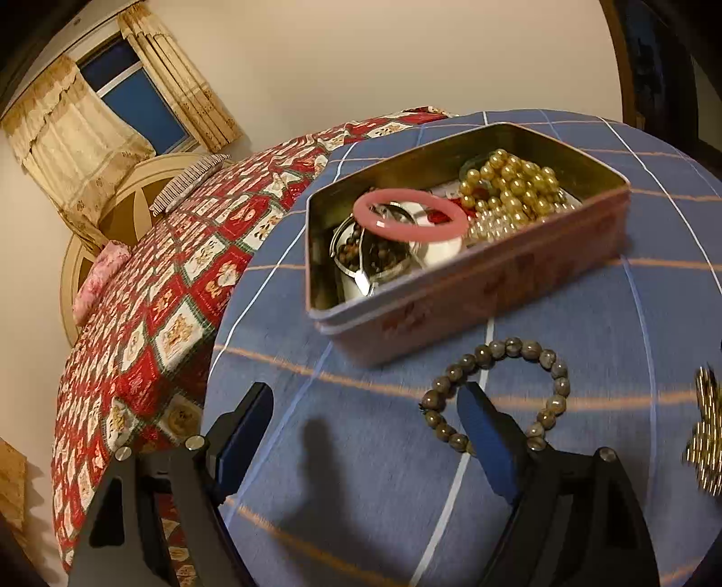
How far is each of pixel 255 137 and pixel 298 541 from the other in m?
2.58

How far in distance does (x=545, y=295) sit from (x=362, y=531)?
14.8cm

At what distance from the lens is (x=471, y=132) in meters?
0.20

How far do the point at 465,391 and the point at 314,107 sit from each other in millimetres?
2229

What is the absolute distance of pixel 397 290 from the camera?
11.5cm

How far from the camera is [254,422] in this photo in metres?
0.09

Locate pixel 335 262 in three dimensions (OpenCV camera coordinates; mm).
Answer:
(-20, -34, 191)

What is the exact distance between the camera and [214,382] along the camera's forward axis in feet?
0.59

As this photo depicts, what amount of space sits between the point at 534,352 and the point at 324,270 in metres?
0.13

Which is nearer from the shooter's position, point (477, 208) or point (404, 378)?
point (404, 378)

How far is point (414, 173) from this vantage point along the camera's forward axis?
22.3 cm

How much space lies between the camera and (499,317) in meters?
0.14

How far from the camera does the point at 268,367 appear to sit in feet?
0.56

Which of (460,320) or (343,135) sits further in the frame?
(343,135)

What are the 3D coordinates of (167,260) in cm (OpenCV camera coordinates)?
(-47.4, -12.2, 53.8)

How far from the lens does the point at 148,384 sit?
0.27m

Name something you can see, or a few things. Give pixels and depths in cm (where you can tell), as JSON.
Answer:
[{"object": "grey bead bracelet", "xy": [497, 393]}, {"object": "tin", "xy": [474, 289], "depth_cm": 12.0}]

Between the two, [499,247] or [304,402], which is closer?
[499,247]
